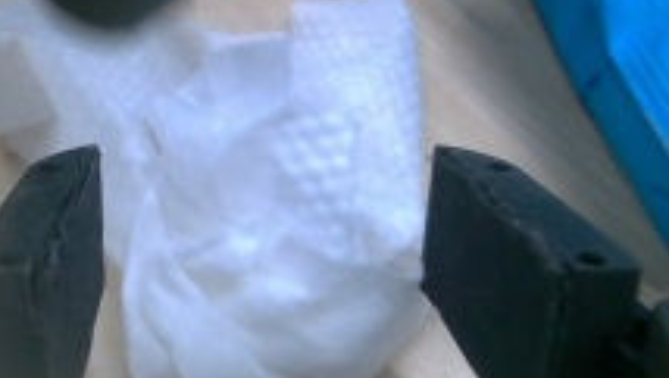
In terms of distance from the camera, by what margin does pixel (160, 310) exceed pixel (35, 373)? Estimated 5 centimetres.
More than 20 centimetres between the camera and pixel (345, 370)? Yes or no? No.
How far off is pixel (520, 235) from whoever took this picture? About 8 centimetres from the camera.
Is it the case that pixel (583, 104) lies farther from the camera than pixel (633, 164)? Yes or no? Yes.
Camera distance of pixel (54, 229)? The camera is 7 centimetres from pixel (54, 229).
